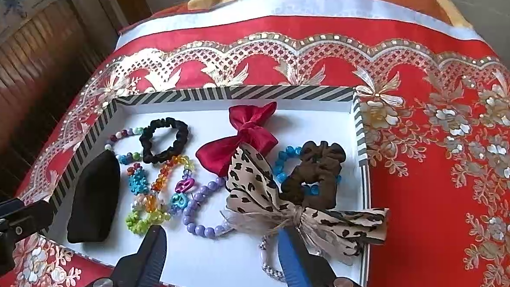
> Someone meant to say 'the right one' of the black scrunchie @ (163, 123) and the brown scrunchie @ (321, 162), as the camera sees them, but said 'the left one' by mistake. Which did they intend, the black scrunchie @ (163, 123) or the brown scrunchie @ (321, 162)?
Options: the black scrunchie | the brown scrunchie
the brown scrunchie
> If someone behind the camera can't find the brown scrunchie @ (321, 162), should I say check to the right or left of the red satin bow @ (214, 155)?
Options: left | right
right
